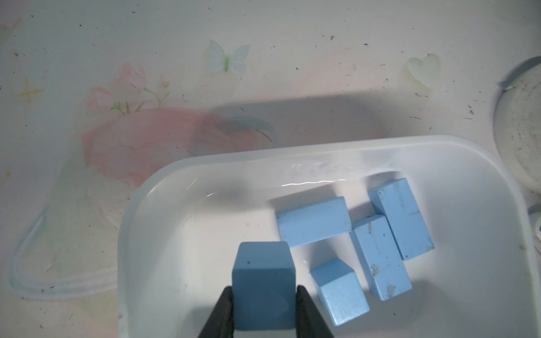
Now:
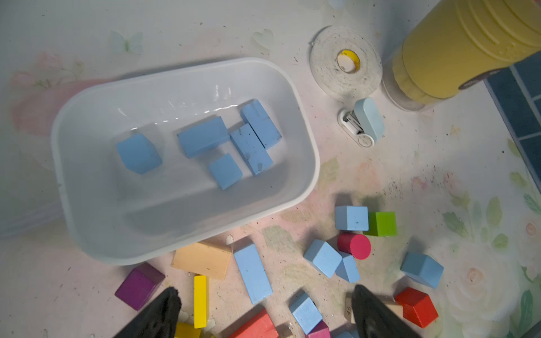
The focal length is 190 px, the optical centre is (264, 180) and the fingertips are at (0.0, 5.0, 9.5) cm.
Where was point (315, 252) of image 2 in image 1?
out of view
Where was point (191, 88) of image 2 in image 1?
[320, 163]
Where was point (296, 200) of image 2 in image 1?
out of view
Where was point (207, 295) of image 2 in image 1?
out of view
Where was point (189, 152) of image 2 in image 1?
[290, 244]
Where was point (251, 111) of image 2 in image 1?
[392, 196]
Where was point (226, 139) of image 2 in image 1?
[346, 233]
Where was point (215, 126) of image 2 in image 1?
[335, 212]
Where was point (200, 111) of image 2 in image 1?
[313, 180]
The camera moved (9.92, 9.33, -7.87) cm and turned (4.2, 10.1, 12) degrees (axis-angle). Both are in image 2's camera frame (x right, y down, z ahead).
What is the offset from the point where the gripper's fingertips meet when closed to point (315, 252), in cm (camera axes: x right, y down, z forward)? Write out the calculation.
In image 1: out of view, so can't triangulate
Depth by eye ≈ 23.6 cm
Right of the camera ≈ 6.3 cm
Down from the camera ≈ 8.4 cm
From the fingertips = (right, down, depth) − fingertips = (6.3, 8.4, 23.6) − (0.0, 5.0, 9.5) = (6.3, 3.4, 14.1) cm
Between the fingers? no
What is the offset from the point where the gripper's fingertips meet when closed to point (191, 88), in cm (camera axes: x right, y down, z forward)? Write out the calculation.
In image 1: (320, 163)
Lens distortion: small
With the camera's turn undone = (320, 163) rotated by (-4.2, -10.1, -12) degrees = (282, 170)
Disparity in x = 282 − 191 = 91 px
Pixels from centre = 282 − 264 = 18 px
Depth = (focal length × move right − pixels from centre × move ahead) / disparity = (190 × 9.92 − 18 × (-7.87)) / 91 = (1884.8 − (-141.66)) / 91 = 2026.46 / 91 = 22.3 cm
Right of the camera ≈ -8.6 cm
Down from the camera ≈ -10.1 cm
From the fingertips = (right, down, depth) − fingertips = (-8.6, -10.1, 22.3) − (0.0, 5.0, 9.5) = (-8.6, -15.1, 12.8) cm
Between the fingers? no
